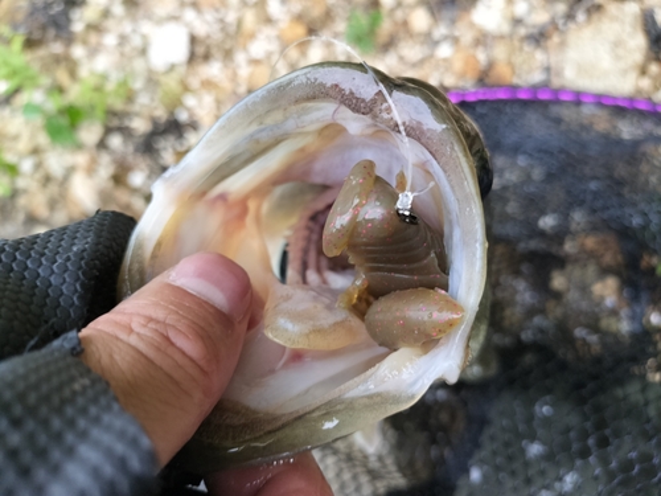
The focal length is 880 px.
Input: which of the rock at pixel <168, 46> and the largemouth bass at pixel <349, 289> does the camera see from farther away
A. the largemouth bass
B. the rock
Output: B
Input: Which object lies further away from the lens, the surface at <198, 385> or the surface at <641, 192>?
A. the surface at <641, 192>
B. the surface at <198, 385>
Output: A
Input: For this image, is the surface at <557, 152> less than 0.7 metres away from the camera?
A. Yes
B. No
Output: A
